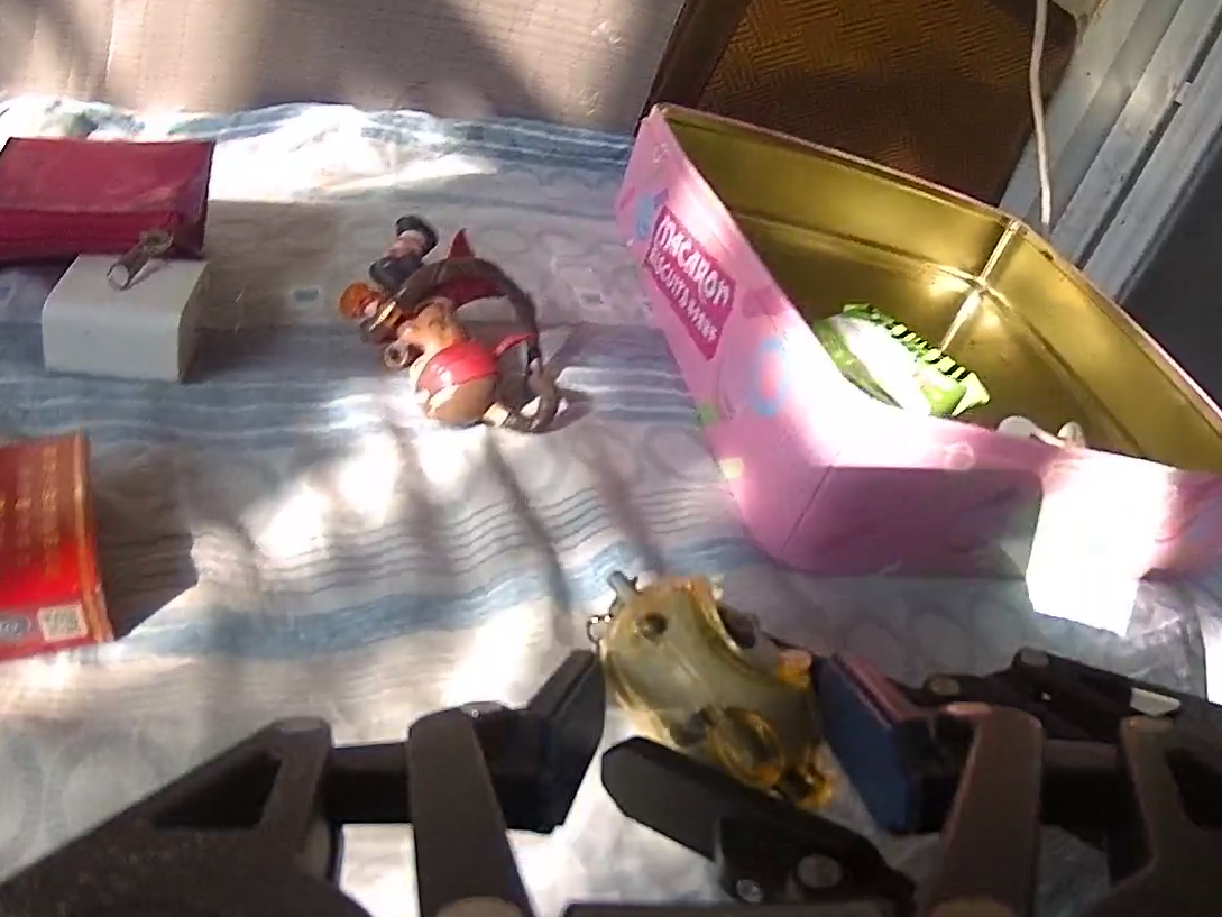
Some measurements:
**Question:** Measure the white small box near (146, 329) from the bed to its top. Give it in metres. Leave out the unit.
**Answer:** 0.026

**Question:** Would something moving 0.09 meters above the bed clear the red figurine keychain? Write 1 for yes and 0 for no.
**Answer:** 1

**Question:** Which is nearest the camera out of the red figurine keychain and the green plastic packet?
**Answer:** red figurine keychain

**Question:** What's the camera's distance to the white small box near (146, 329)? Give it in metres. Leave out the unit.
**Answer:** 0.221

